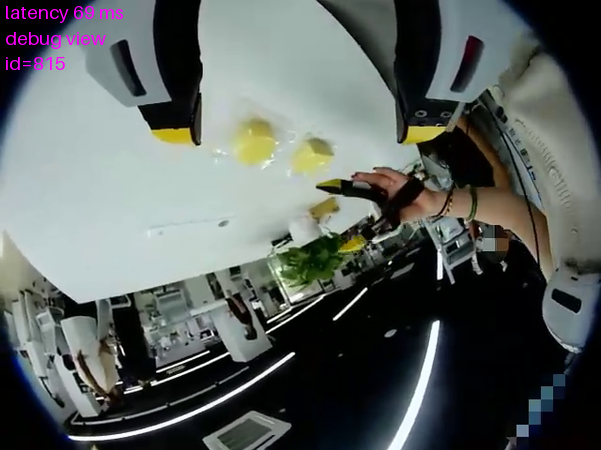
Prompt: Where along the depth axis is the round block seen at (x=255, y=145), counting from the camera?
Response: 321 millimeters

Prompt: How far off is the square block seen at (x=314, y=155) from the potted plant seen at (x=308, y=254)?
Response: 530 millimeters

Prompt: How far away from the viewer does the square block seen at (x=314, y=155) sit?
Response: 438 millimeters

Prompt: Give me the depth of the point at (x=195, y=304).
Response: 2707 millimeters

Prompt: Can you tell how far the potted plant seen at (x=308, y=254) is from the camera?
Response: 884 millimeters

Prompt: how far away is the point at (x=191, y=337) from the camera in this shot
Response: 4707 millimeters

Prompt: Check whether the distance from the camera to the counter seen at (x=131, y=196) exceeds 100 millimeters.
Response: yes

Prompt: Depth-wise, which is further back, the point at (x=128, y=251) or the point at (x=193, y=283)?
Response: the point at (x=193, y=283)

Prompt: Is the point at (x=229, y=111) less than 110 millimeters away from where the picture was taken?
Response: no

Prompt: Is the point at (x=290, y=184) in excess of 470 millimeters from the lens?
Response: yes

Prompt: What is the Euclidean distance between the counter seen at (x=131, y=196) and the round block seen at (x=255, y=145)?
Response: 272 millimeters

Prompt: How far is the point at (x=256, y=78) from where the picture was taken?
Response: 227 millimeters

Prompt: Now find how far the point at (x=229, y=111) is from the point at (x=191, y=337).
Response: 6451 millimeters

